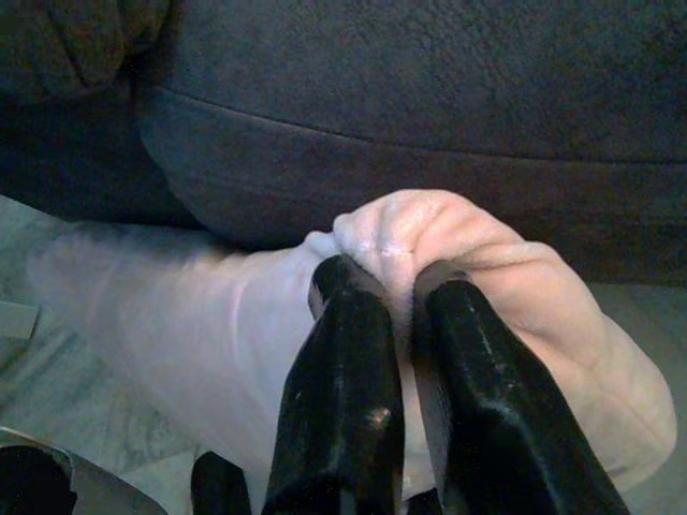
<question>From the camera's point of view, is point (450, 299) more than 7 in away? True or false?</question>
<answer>False.</answer>
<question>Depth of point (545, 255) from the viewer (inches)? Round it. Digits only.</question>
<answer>5</answer>
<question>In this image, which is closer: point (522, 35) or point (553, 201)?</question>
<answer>point (522, 35)</answer>
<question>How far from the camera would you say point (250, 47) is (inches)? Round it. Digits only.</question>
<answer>7</answer>
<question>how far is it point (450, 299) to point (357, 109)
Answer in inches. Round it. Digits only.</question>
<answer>5</answer>
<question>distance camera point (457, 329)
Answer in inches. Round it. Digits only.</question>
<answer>3</answer>
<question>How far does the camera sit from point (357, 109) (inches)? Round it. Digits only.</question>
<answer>7</answer>
